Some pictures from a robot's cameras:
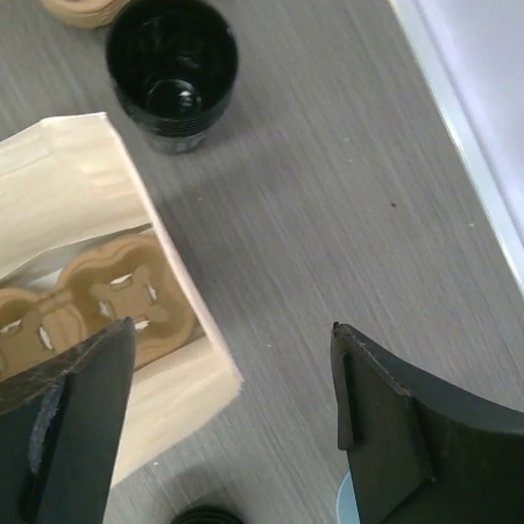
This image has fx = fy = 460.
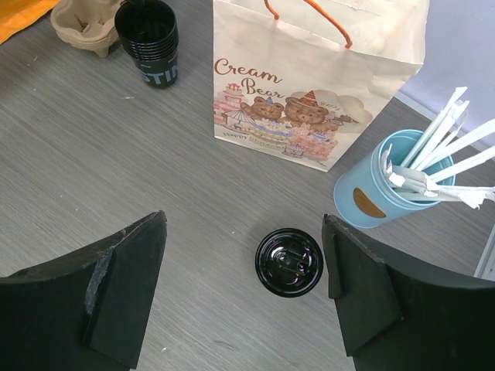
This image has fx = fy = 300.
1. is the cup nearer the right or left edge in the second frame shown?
right
